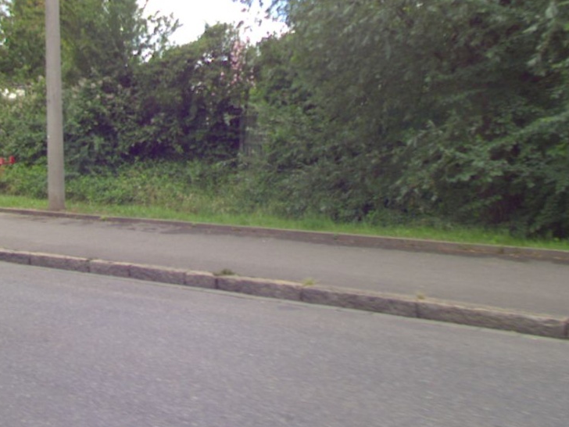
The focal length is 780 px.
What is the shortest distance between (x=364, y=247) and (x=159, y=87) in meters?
16.1

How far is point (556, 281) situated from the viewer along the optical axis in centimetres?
771

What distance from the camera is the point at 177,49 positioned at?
78.3 feet

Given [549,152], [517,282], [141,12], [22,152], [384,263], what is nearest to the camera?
[517,282]

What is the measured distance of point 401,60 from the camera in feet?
39.0

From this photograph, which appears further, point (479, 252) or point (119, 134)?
point (119, 134)

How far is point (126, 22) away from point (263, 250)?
52.9 feet

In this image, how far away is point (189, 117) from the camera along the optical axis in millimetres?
25214

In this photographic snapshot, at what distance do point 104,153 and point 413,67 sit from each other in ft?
46.8

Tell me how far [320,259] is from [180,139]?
1686cm

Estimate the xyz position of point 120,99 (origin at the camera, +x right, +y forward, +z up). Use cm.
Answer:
(-538, 2495, 359)

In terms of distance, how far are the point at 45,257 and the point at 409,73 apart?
6.75 m

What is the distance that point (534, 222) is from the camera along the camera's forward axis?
37.6ft

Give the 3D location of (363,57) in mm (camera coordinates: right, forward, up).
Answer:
(1134, 11839, 2266)

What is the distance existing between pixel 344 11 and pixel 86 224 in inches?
208

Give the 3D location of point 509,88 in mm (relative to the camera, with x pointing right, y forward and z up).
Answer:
(3019, 11309, 1687)

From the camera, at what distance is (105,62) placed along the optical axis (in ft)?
80.4

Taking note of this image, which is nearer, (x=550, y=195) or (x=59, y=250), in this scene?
(x=59, y=250)

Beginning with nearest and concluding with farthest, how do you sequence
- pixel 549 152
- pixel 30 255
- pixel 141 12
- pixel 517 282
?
1. pixel 517 282
2. pixel 30 255
3. pixel 549 152
4. pixel 141 12

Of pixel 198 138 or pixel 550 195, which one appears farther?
pixel 198 138

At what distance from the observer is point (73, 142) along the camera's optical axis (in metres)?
26.3

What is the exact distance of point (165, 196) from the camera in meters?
22.1

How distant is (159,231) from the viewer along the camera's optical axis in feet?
37.2
